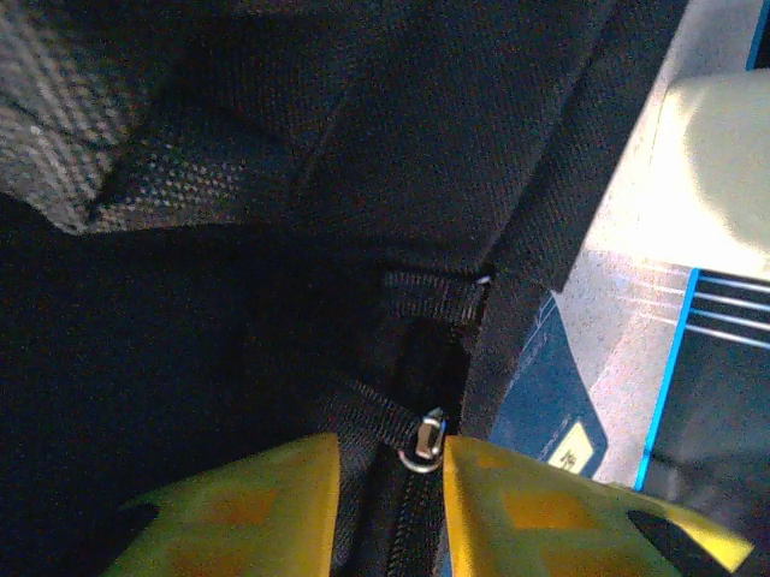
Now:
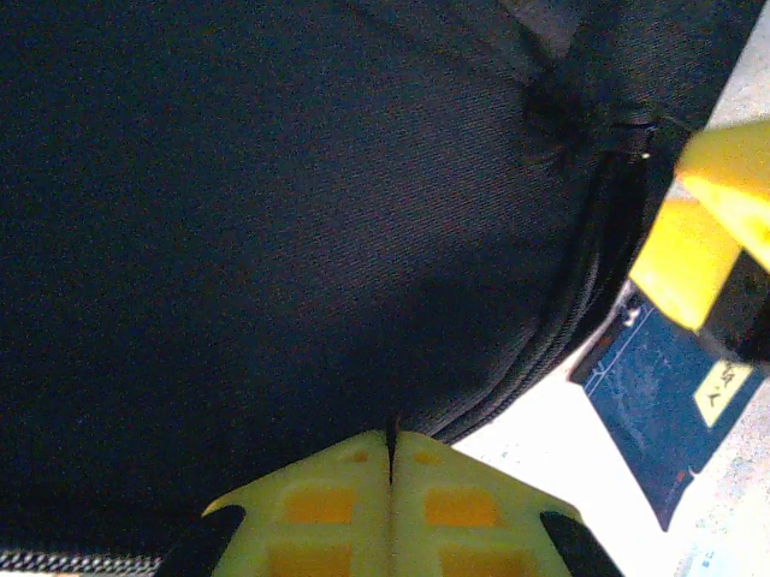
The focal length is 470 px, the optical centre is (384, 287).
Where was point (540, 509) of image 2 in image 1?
on the gripper
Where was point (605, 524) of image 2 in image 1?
out of view
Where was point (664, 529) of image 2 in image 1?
out of view
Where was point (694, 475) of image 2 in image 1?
out of view
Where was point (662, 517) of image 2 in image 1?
out of view
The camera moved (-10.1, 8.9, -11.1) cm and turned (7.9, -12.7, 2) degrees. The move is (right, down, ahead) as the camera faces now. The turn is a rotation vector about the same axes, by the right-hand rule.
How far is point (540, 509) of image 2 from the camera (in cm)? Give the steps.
In image 1: it moves with the camera, so can't triangulate
Depth ≈ 6.5 cm
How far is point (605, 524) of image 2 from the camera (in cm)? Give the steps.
In image 1: out of view, so can't triangulate
Depth ≈ 28.4 cm
